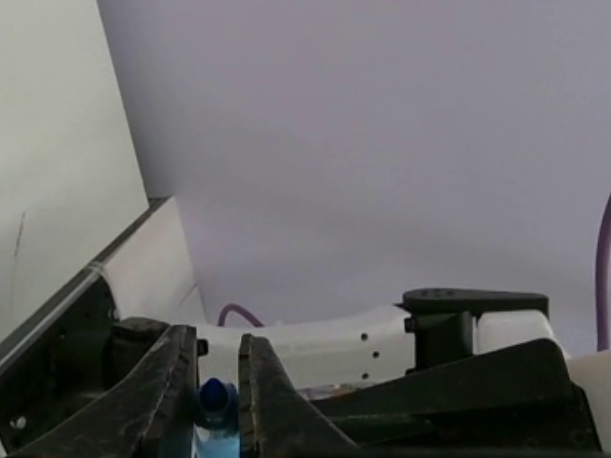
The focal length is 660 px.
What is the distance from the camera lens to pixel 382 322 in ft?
1.93

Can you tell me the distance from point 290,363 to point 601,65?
0.41m

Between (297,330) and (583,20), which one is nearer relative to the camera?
(297,330)

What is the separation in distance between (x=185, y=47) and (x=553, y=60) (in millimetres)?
382

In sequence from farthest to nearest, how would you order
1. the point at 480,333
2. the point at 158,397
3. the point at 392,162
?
the point at 392,162
the point at 480,333
the point at 158,397

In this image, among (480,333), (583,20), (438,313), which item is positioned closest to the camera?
(480,333)

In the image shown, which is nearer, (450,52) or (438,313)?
(438,313)

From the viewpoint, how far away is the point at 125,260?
2.320 ft

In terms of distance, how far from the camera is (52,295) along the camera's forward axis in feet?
1.95

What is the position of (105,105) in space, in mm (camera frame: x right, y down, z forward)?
(-216, -133, 698)

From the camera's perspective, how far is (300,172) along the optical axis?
0.77 meters

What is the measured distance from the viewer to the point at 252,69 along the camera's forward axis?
73.3 centimetres

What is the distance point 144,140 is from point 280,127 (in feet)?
0.58

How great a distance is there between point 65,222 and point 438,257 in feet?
1.39

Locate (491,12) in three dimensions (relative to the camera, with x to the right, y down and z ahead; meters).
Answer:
(0.176, -0.206, 0.656)

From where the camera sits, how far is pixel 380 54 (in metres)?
0.70

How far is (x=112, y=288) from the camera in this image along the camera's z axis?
680 mm

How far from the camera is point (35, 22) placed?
0.59m

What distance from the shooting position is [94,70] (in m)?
0.68

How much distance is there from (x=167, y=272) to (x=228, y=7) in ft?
1.04

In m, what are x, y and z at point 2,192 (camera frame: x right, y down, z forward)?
(-0.257, -0.031, 0.535)

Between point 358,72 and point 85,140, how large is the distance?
0.29m

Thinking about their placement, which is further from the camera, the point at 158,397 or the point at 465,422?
the point at 465,422
